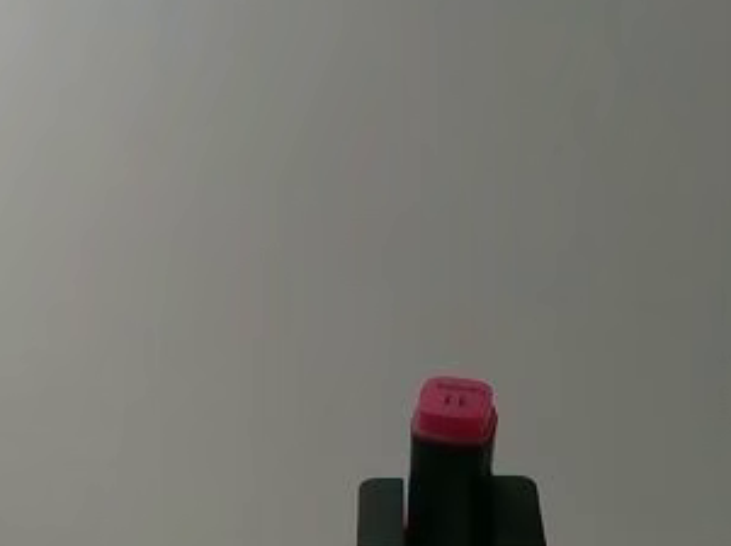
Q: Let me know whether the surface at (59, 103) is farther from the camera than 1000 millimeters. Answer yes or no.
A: No
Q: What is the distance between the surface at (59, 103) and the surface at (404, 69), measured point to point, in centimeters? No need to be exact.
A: roughly 21 centimeters
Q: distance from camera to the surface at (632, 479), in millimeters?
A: It's about 376 millimeters away.
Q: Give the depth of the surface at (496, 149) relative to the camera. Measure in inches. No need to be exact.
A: I'd say 15 inches.
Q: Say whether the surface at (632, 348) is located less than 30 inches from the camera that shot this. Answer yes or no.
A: Yes
